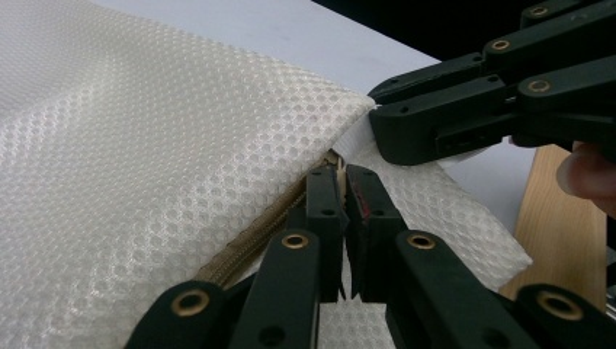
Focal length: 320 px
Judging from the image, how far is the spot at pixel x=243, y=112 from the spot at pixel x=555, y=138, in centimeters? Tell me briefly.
roughly 10.4 centimetres
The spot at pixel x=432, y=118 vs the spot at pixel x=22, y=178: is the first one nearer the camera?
Yes
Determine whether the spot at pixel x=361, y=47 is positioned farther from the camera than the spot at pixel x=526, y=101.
Yes
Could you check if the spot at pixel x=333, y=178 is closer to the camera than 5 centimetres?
No
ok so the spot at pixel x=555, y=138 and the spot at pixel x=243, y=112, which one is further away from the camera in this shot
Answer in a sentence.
The spot at pixel x=243, y=112 lies farther out.
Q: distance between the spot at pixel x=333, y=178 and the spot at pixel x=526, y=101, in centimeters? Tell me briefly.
About 6.0 centimetres.
